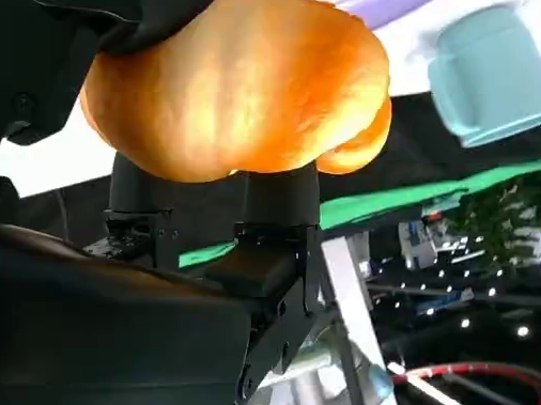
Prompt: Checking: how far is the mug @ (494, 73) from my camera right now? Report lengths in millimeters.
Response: About 324 millimeters from the camera.

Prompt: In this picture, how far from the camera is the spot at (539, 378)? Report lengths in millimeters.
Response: Maybe 3495 millimeters.

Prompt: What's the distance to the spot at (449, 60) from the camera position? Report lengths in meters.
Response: The depth is 0.34 meters.

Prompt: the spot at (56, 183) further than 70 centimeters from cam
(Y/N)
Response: N.

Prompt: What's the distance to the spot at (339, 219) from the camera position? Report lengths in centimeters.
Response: 90 centimeters.

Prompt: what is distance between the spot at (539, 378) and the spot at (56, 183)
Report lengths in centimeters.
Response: Around 417 centimeters, point to point.

